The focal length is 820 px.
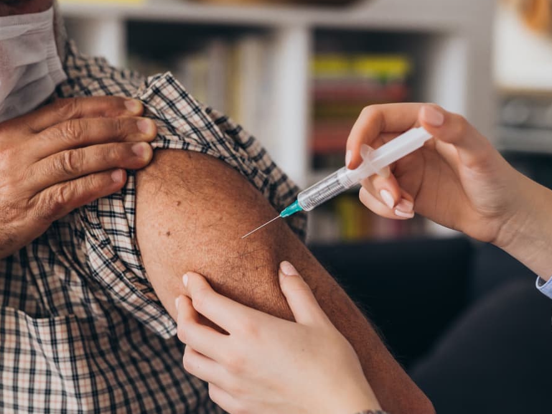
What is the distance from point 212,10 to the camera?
8.56 ft

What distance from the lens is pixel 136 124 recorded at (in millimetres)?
1088

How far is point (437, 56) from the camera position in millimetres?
3084

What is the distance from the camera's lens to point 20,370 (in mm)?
1185

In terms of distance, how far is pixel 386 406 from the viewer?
94cm

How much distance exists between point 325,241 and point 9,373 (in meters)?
1.28

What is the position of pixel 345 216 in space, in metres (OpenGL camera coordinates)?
(0.26, -0.03, -3.04)

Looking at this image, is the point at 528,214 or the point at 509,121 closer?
the point at 528,214

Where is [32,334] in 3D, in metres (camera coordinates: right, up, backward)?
(-0.34, -0.18, -1.17)

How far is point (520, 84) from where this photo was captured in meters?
5.36

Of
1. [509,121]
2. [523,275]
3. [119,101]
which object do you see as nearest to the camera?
[119,101]

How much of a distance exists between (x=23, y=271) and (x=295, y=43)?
170cm

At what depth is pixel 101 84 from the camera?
1230 mm

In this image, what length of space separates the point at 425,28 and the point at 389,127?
2082mm

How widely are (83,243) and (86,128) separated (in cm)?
17

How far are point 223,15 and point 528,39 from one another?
3110 millimetres

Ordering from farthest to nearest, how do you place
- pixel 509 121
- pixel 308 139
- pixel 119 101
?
pixel 509 121 → pixel 308 139 → pixel 119 101

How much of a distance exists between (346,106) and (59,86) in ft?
5.90

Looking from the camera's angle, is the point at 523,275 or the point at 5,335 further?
the point at 523,275

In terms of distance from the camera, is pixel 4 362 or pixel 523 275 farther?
pixel 523 275

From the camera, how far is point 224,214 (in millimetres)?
1025

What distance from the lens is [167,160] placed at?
1079 millimetres

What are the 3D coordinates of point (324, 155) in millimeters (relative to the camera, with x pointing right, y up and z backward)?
(174, 182, -2939)
